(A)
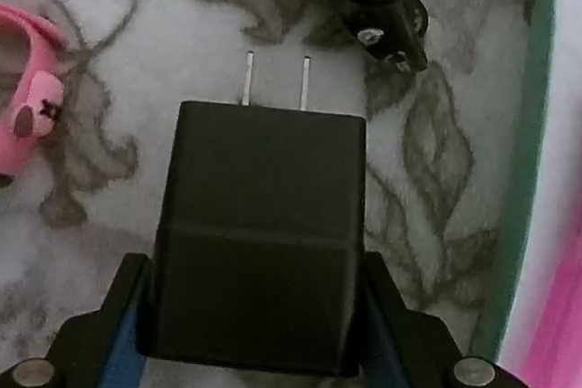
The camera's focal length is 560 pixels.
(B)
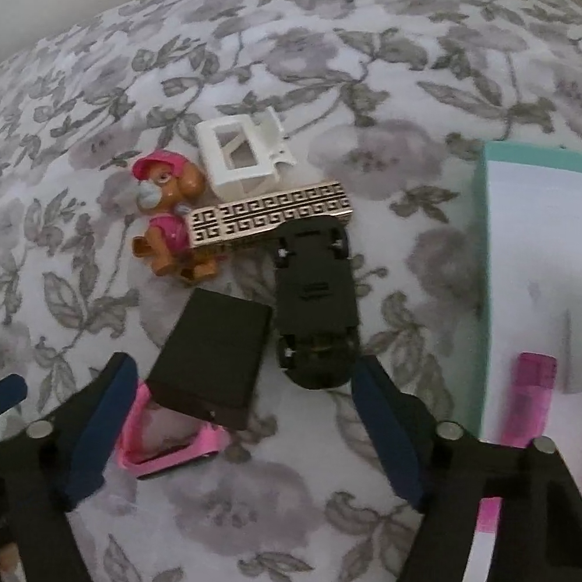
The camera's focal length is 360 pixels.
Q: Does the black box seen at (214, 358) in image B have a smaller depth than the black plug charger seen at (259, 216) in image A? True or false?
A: False.
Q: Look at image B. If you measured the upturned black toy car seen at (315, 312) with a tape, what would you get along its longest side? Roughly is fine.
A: Approximately 3 inches.
